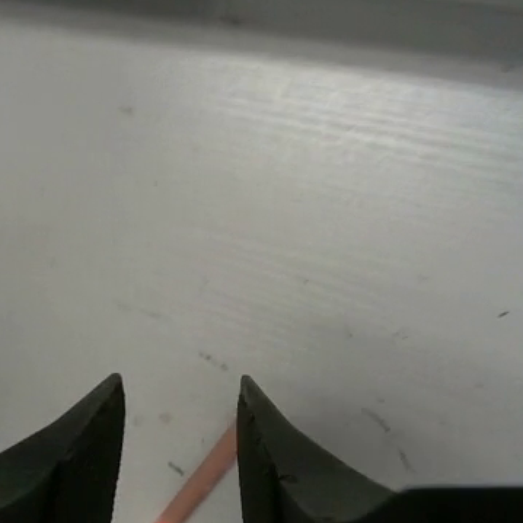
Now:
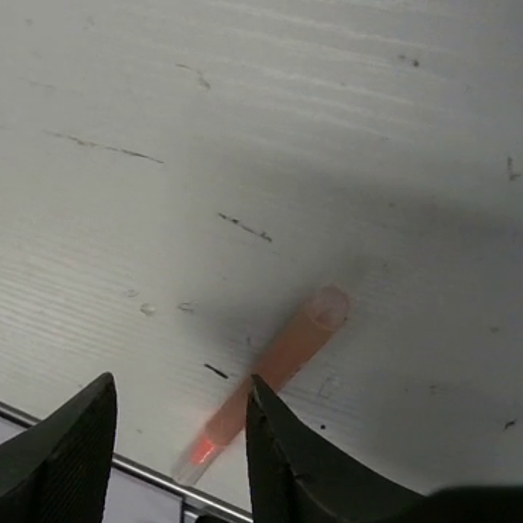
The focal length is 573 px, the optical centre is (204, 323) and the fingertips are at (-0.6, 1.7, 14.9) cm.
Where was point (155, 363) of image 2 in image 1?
[130, 465]
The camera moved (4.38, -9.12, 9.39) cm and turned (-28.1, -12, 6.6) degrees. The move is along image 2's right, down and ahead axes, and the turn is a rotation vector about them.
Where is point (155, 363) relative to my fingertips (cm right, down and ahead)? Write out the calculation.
Match in image 1: (130, 465)
Lens distortion: small
Without the rotation = (130, 465) rotated by (28.1, 12, -6.6) degrees = (253, 178)
Parallax in y = 178 − 363 = -185 px
Pixels from centre = 178 − 323 = -145 px
Depth = (focal length × move down − pixels from centre × move ahead) ÷ parallax = (573 × (-9.12) − (-145) × 9.39) ÷ (-185) = (-5225.76 − (-1361.55)) ÷ (-185) = -3864.21 ÷ (-185) = 20.9 cm
Right of the camera = (x − centre x) × depth ÷ focal length = (155 − 204) × 20.9 ÷ 573 = -1.8 cm
Down from the camera = (y − centre y) × depth ÷ focal length = (363 − 323) × 20.9 ÷ 573 = 1.5 cm
From the fingertips = (right, down, depth) − fingertips = (-1.8, 1.5, 20.9) − (-0.6, 1.7, 14.9) = (-1.2, -0.2, 6.0) cm
Between the fingers? no
